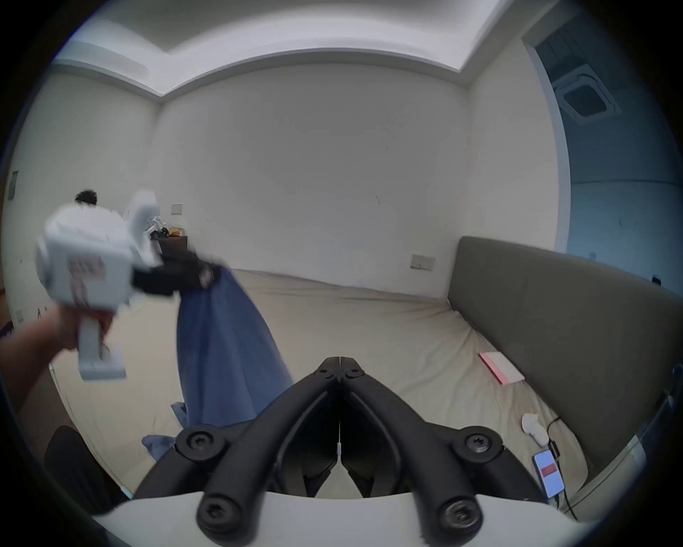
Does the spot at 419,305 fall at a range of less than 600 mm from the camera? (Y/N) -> N
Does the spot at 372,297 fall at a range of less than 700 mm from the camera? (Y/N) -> N
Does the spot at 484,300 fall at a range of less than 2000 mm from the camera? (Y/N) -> Y
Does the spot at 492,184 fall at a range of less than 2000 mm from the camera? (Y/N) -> Y
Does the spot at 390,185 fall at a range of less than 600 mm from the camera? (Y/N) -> N
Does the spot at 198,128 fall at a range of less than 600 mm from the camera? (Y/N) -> N
